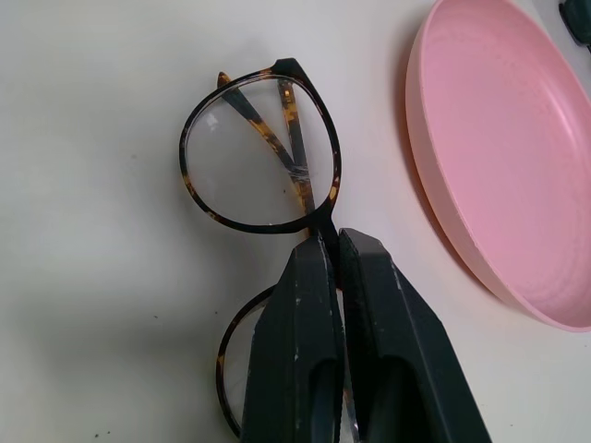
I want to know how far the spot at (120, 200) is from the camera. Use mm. 105 mm or so.
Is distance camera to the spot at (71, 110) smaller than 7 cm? No.
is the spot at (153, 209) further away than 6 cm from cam Yes.
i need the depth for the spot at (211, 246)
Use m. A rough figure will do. The depth is 0.12 m.
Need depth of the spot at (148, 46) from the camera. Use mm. The depth is 121 mm.
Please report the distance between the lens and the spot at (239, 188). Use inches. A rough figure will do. It's 5 in away.
